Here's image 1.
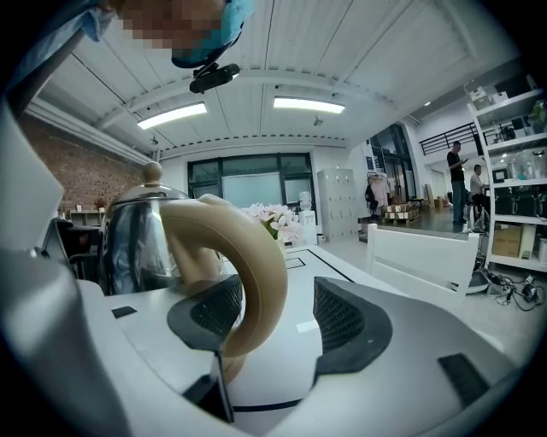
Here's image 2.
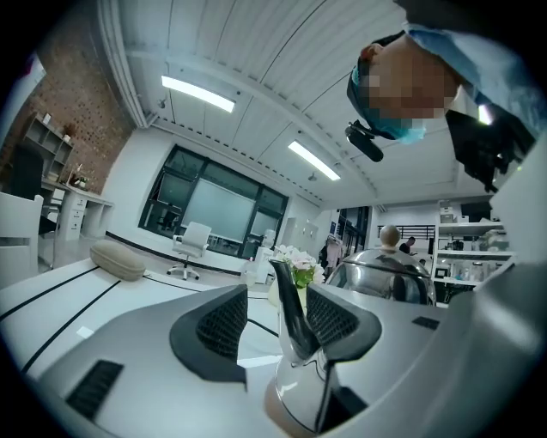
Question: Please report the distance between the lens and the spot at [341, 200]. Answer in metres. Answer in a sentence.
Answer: From where the picture was taken, the spot at [341, 200] is about 3.70 m away.

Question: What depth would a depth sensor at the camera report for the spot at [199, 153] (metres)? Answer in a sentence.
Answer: The distance from the camera to the spot at [199, 153] is 2.88 m.

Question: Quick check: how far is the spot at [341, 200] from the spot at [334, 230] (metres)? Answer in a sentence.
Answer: The distance separating the spot at [341, 200] and the spot at [334, 230] is roughly 1.56 m.

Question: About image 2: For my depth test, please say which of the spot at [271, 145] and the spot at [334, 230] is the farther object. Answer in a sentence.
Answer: Of the spot at [271, 145] and the spot at [334, 230], the one with the larger depth is the spot at [334, 230].

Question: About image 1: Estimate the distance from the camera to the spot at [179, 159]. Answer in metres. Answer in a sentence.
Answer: In camera coordinates, the spot at [179, 159] has a depth of 2.87 m.

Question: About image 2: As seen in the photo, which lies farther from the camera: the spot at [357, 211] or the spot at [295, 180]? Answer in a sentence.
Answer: Of the spot at [357, 211] and the spot at [295, 180], the one with the larger depth is the spot at [357, 211].

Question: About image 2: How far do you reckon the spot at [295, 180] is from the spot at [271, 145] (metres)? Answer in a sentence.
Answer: The spot at [271, 145] lies at a distance from the spot at [295, 180] of about 1.40 m.

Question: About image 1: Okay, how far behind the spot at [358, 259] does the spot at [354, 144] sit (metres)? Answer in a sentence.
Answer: The spot at [354, 144] is more remote from the camera than the spot at [358, 259] by 1.26 m.

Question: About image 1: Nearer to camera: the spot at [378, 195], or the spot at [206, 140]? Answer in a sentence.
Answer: Between the spot at [378, 195] and the spot at [206, 140], the one that comes first in depth is the spot at [206, 140].

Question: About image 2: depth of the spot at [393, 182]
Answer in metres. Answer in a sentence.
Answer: The estimated depth of the spot at [393, 182] from the camera is 2.17 m.

